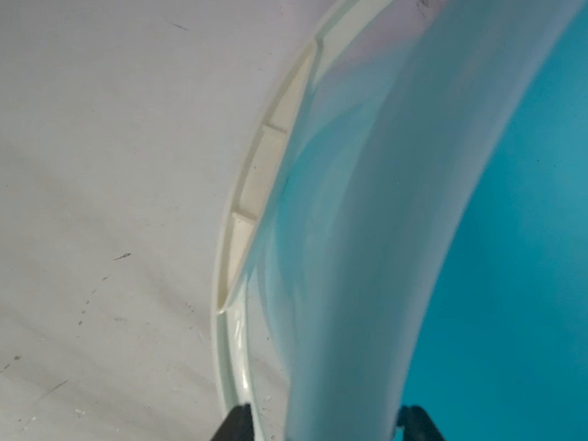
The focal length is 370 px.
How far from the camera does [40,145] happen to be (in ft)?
0.605

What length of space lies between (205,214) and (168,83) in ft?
0.217

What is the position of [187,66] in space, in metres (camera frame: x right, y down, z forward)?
(-0.053, -0.074, 0.197)

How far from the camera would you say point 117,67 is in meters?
0.188

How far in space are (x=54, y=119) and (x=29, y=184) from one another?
0.102 ft

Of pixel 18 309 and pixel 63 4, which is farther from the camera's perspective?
pixel 18 309

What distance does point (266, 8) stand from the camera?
20.3cm

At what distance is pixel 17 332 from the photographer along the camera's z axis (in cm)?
19.8

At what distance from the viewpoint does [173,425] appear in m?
0.235

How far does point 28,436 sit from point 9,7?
196 mm

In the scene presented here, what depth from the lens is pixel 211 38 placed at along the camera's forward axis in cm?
19.8

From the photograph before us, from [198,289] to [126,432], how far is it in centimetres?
8.8

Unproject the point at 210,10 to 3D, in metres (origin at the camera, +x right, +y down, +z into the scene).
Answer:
(-0.042, -0.101, 0.195)

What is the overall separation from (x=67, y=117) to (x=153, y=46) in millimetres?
51

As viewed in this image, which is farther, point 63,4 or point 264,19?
point 264,19

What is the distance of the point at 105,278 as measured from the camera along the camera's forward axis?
0.206 m

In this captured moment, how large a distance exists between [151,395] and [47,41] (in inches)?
7.05

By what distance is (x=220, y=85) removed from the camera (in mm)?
204

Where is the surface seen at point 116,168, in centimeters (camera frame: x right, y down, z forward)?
(-8.7, -2.5, 19.6)

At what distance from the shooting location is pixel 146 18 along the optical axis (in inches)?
7.36
